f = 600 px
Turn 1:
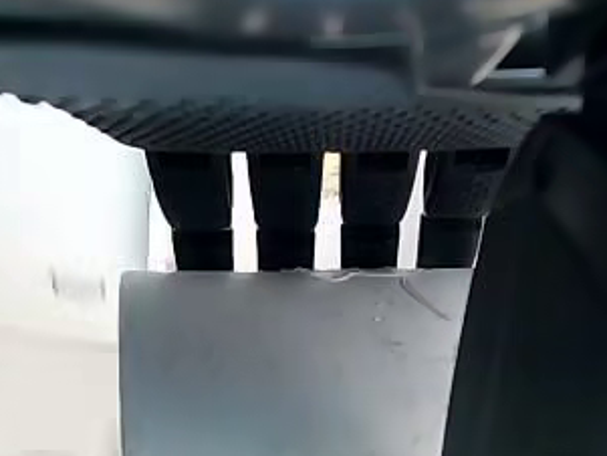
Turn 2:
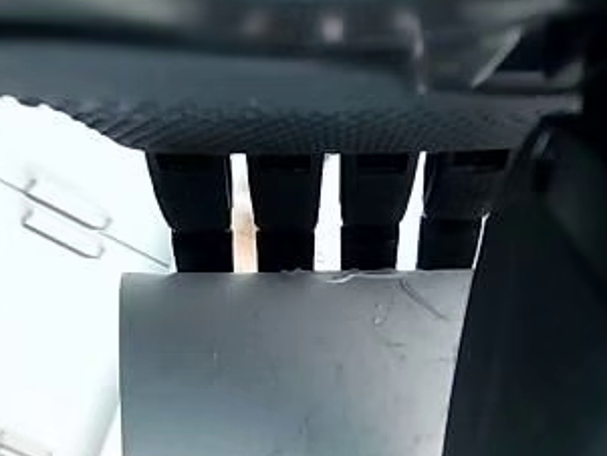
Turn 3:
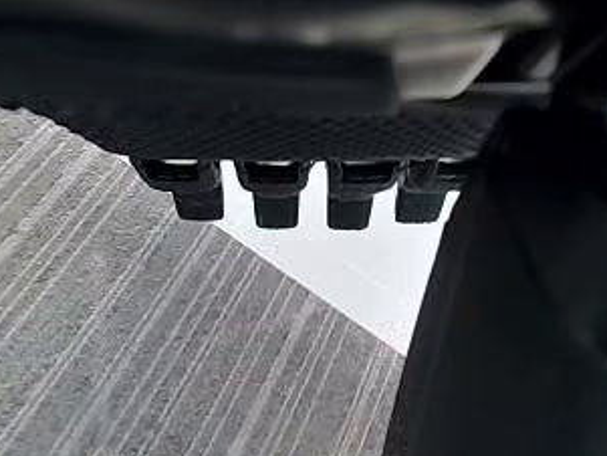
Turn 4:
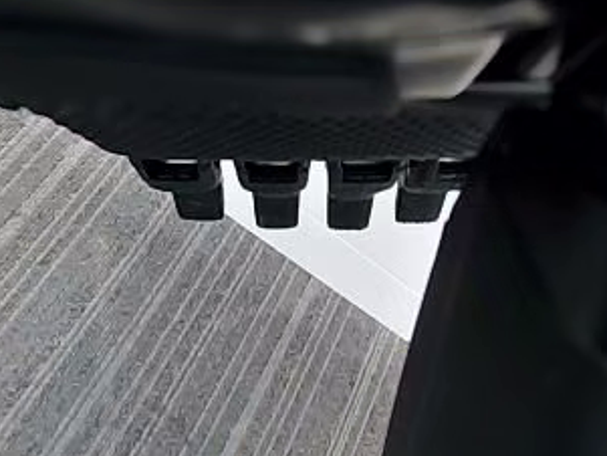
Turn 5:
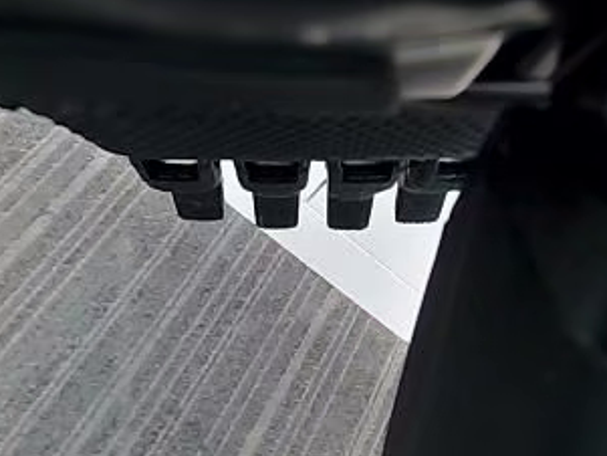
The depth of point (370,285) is 75.1 cm.
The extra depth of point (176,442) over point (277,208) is 45.4 cm.
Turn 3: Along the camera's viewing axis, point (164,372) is 64.1 cm out.
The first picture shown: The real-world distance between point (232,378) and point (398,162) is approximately 5.3 cm.
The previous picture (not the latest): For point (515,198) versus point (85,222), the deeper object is point (85,222).
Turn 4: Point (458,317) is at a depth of 5.5 cm.
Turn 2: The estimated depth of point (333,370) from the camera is 9.3 cm.
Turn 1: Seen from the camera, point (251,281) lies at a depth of 10.4 cm.
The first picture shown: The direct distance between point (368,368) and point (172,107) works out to 5.1 cm.
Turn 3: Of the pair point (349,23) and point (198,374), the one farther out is point (198,374).
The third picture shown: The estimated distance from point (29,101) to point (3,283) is 62.0 cm.
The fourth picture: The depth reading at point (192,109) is 6.7 cm.
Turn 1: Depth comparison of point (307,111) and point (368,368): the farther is point (368,368).
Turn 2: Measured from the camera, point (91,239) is 102.9 cm away.
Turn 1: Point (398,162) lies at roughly 11.7 cm from the camera.
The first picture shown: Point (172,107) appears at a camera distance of 6.9 cm.
